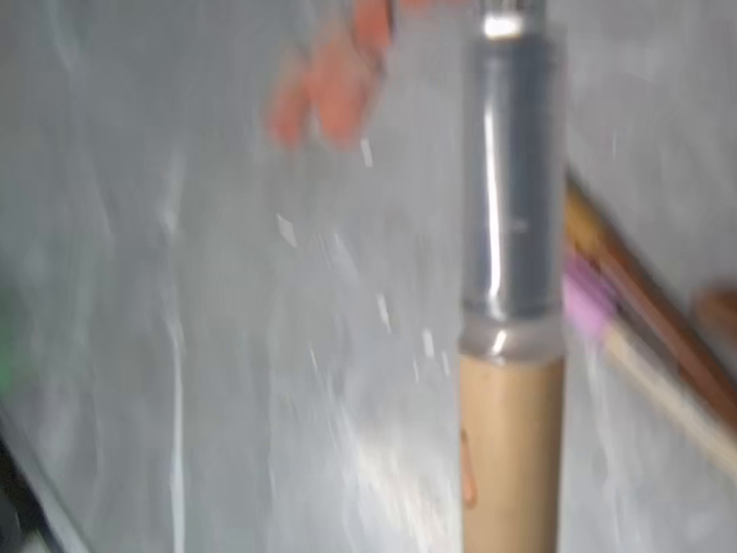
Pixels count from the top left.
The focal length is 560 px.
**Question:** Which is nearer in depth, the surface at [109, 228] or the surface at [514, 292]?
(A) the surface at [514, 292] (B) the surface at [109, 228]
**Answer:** A

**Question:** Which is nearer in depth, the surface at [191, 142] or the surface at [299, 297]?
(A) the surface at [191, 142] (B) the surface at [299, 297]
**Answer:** B

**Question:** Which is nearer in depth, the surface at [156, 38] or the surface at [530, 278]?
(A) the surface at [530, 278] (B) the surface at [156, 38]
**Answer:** A

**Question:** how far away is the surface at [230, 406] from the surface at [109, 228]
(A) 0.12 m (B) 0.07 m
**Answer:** A

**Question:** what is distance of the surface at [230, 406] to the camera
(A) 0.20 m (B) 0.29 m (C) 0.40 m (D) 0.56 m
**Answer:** B

